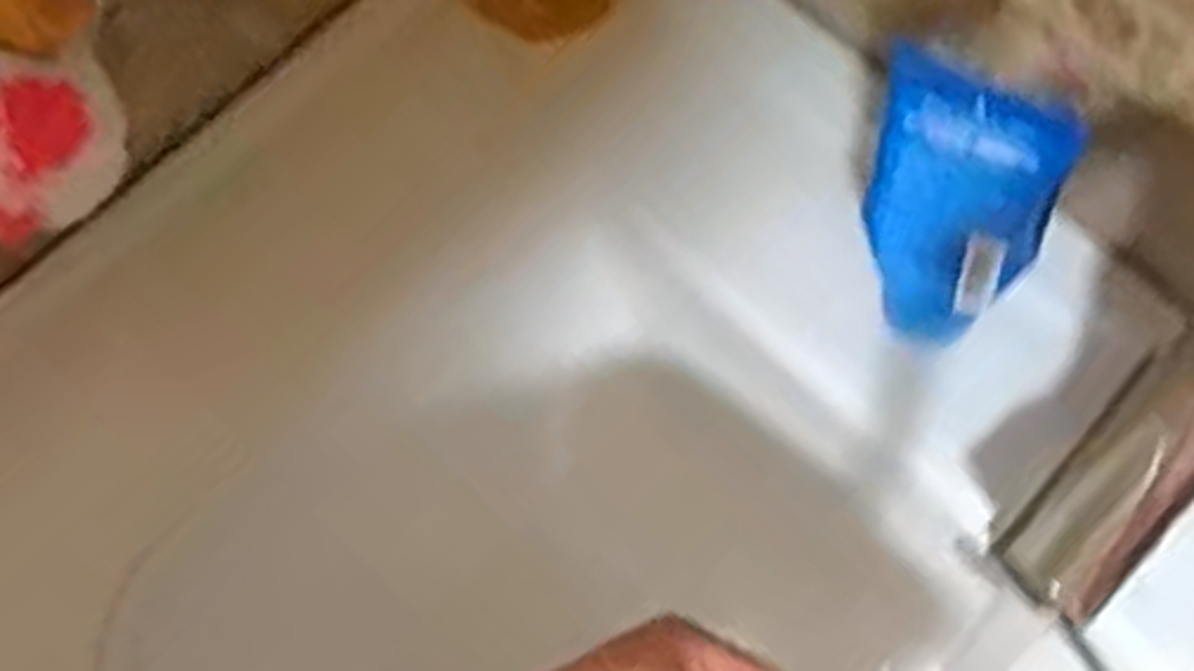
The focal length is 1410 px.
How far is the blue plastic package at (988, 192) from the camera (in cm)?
51.5
